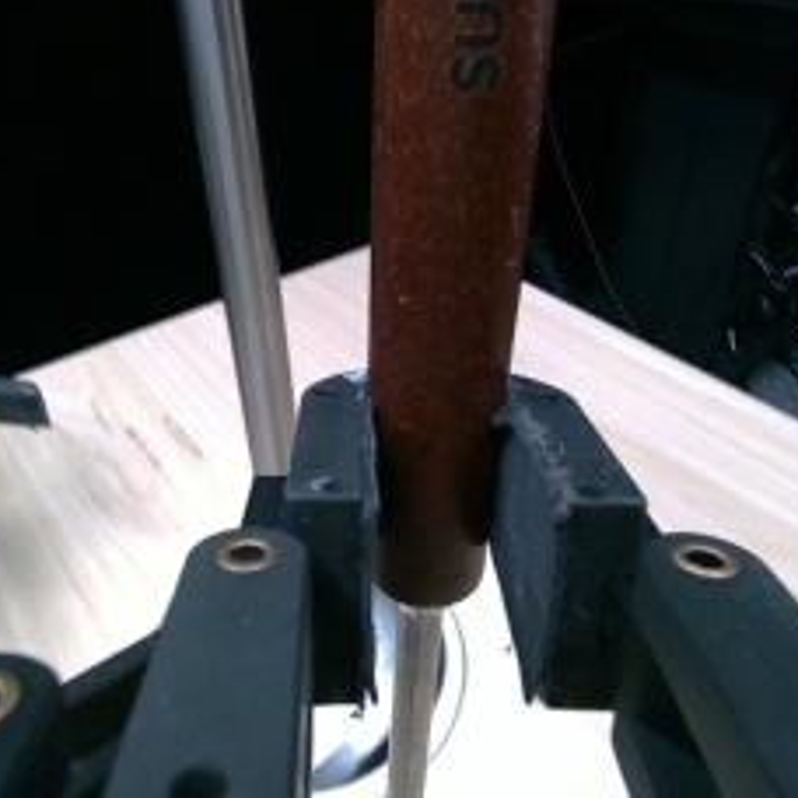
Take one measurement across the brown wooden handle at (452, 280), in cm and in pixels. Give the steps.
Actual size ≈ 1.7 cm
Edges: (373, 277), (520, 283)
Apparent size = √((520 − 373)² + (283 − 277)²) = 147 px
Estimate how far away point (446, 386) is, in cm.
8.8
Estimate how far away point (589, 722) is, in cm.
32.6
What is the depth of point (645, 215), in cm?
129.3
